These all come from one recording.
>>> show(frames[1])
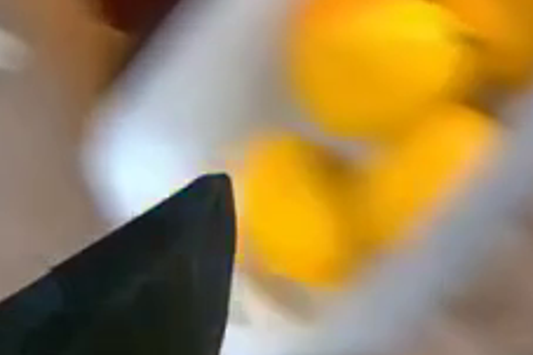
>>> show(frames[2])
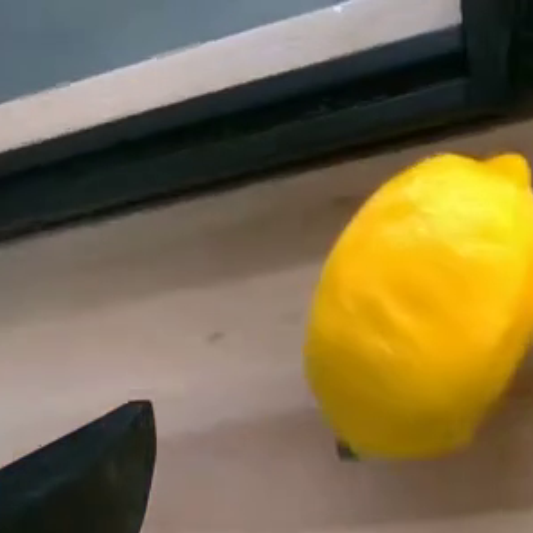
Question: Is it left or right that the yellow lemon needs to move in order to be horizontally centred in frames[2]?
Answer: left

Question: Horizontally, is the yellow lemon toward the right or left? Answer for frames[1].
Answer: right

